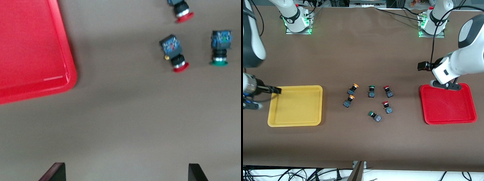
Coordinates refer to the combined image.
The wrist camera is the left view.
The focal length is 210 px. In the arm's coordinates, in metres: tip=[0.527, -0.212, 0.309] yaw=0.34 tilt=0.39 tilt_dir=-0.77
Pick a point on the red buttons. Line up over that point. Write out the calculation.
Red buttons: pixel (173, 54)
Going straight down, the gripper lands at: (108, 57)
Gap right in the image ≈ 0.135 m
Gap up in the image ≈ 0.004 m
Image right, in the arm's axes = (cos(yaw), sin(yaw)) = (cos(0.34), sin(0.34)) = (0.943, 0.333)
Image up, in the arm's axes = (-sin(yaw), cos(yaw)) = (-0.333, 0.943)
Move = gap right × image right + gap up × image up = 0.135 × (0.943, 0.333) + 0.004 × (-0.333, 0.943) = (0.126, 0.049) m
Target = tip + move = (0.527, -0.212) + (0.126, 0.049) = (0.653, -0.163) m
Length of the move = √(0.126² + 0.049²) = 0.135 m
Already lined up (within 0.02 m)? 0.135 ≥ 0.02, so no
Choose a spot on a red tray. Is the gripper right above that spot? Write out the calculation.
Red tray: pixel (15, 38)
Going straight down, the gripper lands at: (108, 57)
Gap right in the image ≈ -0.171 m
Gap up in the image ≈ 0.052 m
Image right, in the arm's axes = (cos(yaw), sin(yaw)) = (cos(0.34), sin(0.34)) = (0.943, 0.333)
Image up, in the arm's axes = (-sin(yaw), cos(yaw)) = (-0.333, 0.943)
Move = gap right × image right + gap up × image up = -0.171 × (0.943, 0.333) + 0.052 × (-0.333, 0.943) = (-0.179, -0.008) m
Target = tip + move = (0.527, -0.212) + (-0.179, -0.008) = (0.348, -0.220) m
Length of the move = √((-0.179)² + (-0.008)²) = 0.179 m
Lined up (within 0.02 m)? 0.179 ≥ 0.02, so no
